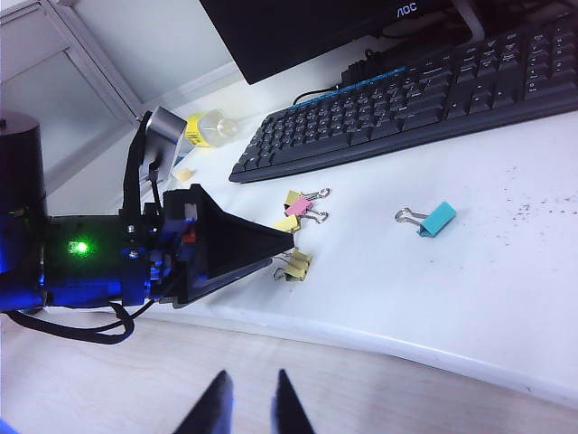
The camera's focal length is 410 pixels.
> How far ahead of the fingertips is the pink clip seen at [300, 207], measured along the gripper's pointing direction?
28.8 centimeters
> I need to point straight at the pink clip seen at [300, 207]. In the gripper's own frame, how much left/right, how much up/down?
0.9 centimeters to the right, then 12.3 centimeters down
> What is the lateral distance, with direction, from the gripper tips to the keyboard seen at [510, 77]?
19.3 centimeters to the right
